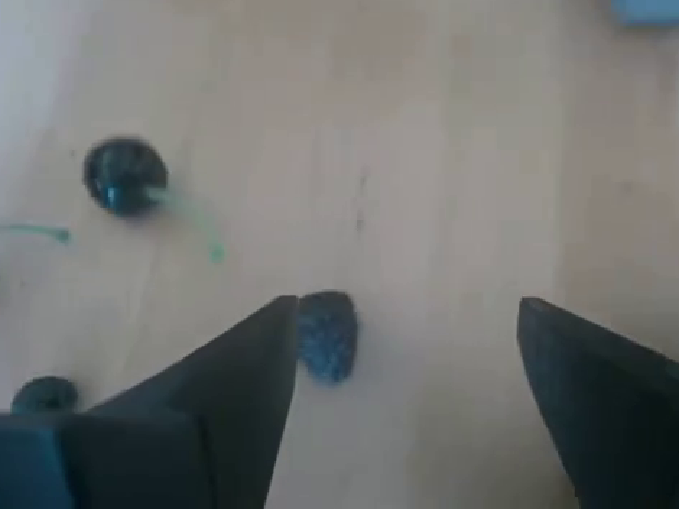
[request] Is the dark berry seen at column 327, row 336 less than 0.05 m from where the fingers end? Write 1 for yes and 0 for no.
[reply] 1
